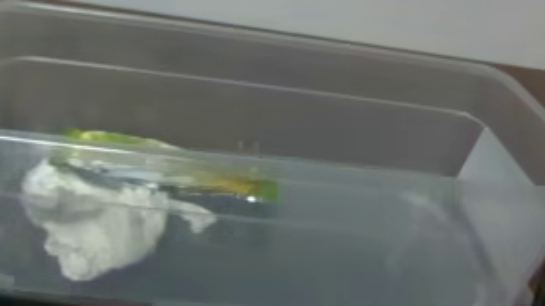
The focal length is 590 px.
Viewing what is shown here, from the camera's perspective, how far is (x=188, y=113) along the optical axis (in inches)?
14.43

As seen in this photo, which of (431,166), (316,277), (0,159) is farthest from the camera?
(431,166)

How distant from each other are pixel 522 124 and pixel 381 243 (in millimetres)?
124

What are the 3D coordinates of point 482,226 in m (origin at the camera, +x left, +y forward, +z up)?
(-0.098, 0.290, -0.034)

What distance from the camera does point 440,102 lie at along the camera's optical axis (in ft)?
1.253

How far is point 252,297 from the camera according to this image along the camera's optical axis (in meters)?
0.303

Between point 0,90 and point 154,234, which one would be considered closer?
point 154,234

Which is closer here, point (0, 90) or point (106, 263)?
point (106, 263)

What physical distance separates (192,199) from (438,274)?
0.436ft

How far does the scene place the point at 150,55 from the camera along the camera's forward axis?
339 millimetres

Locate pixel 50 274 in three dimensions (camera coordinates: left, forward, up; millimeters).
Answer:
(108, 284, -58)

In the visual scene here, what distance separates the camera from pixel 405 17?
627 mm

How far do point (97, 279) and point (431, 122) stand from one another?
0.751ft

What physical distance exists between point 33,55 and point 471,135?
27.3cm

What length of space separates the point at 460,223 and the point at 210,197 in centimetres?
11.8

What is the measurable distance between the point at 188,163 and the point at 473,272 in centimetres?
16.0

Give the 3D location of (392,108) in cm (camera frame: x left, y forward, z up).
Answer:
(-7.6, 38.2, 2.9)

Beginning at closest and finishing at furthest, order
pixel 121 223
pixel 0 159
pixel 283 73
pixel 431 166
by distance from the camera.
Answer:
pixel 0 159 < pixel 121 223 < pixel 283 73 < pixel 431 166

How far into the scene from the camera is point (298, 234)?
28.1cm

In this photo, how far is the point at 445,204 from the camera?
277mm

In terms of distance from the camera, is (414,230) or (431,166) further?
(431,166)

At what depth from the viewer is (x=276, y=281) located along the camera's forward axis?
0.299 metres

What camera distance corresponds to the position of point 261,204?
10.56 inches
